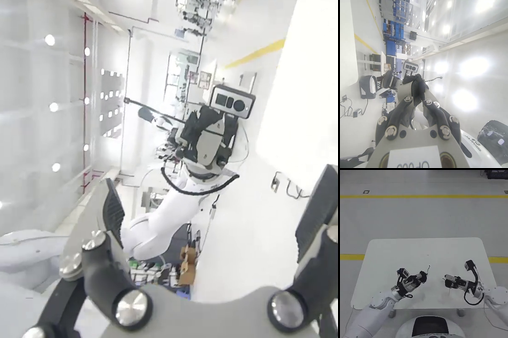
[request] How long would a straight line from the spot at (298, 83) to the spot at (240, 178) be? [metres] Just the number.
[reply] 2.29
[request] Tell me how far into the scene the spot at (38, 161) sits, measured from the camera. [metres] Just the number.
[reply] 6.26
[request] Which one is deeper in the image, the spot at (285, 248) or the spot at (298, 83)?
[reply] spot at (285, 248)
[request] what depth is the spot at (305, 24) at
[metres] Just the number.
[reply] 0.47
